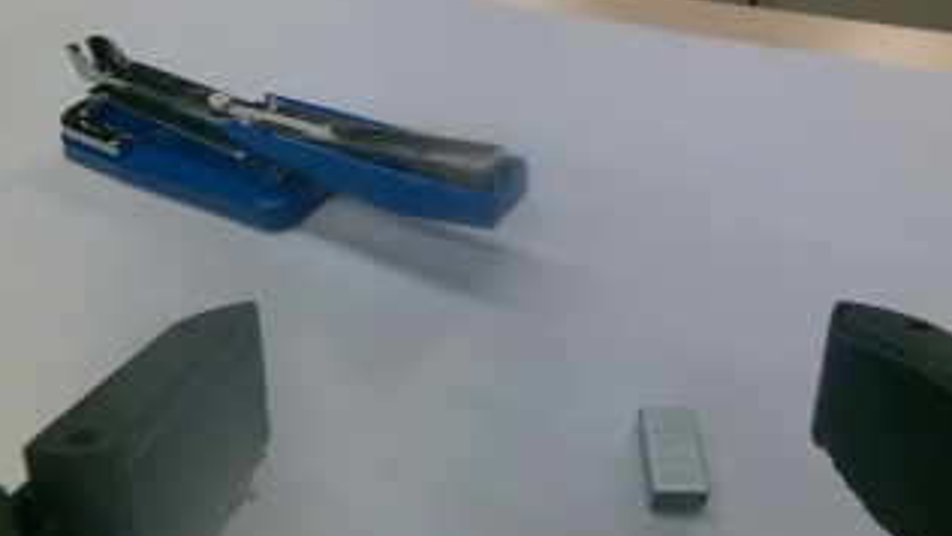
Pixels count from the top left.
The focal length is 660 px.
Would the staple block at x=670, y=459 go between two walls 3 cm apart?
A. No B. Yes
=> B. Yes
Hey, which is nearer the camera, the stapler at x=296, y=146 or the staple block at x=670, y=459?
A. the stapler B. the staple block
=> B. the staple block
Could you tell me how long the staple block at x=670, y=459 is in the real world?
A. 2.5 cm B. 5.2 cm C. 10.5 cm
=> A. 2.5 cm
